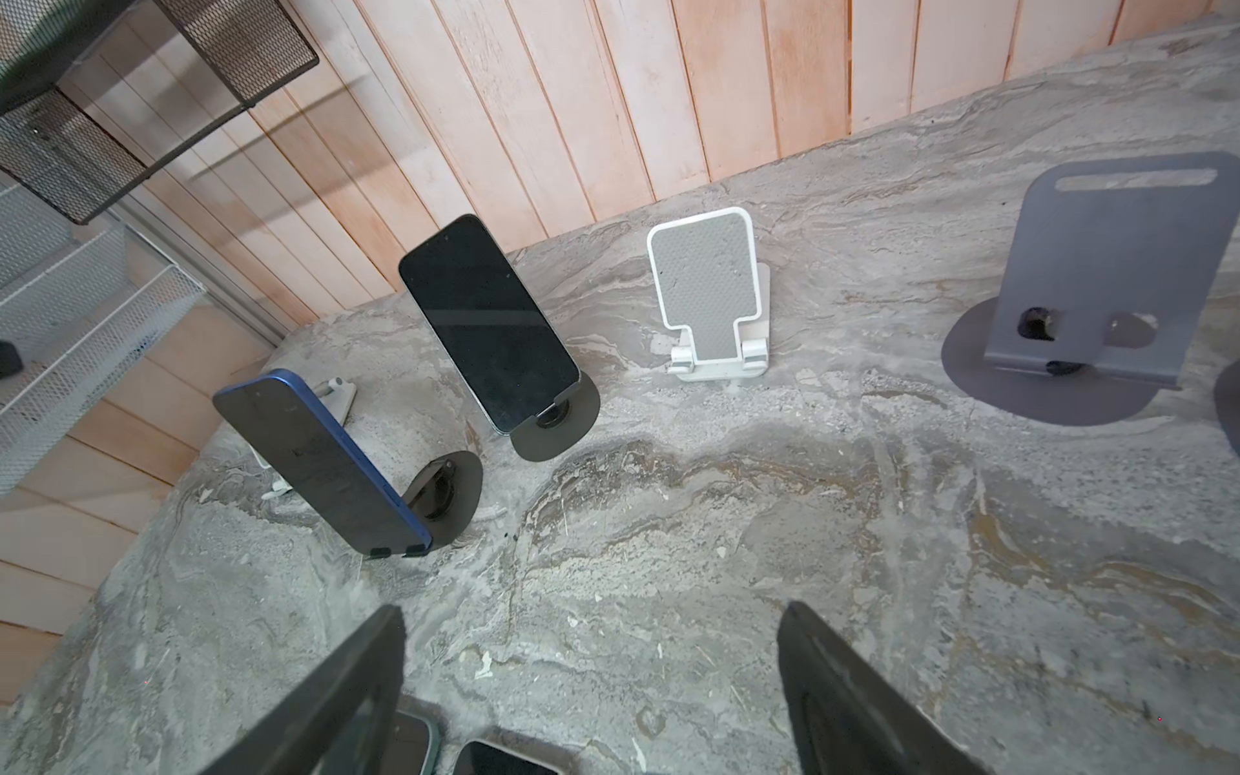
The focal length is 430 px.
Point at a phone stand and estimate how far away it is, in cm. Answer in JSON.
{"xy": [712, 281], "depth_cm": 28.0}
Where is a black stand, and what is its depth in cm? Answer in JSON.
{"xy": [553, 429], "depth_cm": 35.3}
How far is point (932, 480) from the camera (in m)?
0.22
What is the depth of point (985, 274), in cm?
27.5
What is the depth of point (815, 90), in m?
0.41
